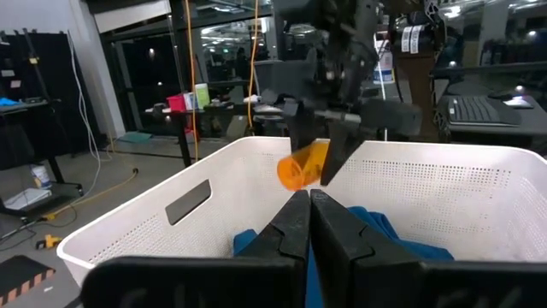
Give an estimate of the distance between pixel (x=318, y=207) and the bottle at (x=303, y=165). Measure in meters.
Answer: 0.249 m
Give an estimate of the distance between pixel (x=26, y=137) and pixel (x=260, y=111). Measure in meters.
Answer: 2.187 m
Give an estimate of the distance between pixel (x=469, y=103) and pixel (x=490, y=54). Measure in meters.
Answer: 2.600 m
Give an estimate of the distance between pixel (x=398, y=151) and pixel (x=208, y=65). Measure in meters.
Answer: 3.784 m
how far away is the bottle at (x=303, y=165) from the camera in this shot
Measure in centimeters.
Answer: 33.4 cm
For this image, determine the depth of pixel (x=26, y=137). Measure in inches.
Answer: 98.0 in
